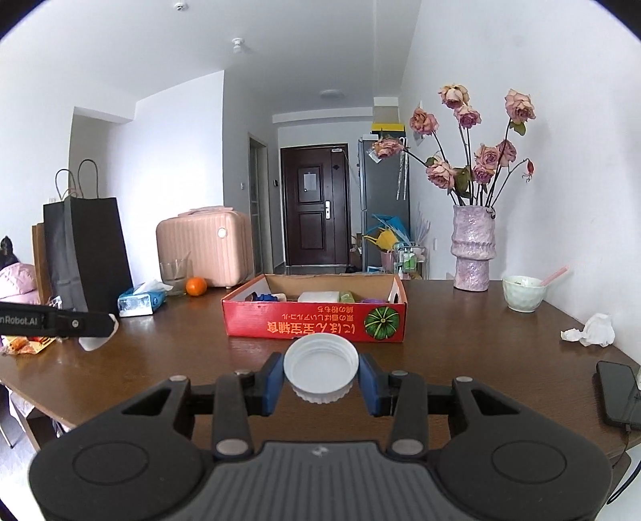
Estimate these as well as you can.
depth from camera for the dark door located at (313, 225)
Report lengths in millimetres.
5067 mm
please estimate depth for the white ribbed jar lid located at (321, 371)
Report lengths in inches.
5.0 in
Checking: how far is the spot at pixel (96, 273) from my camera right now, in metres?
0.570 m
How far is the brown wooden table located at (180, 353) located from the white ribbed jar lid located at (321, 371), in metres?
0.421 m
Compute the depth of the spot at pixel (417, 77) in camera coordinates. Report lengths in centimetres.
198.5 cm
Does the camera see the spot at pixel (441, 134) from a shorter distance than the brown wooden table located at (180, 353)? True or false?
False
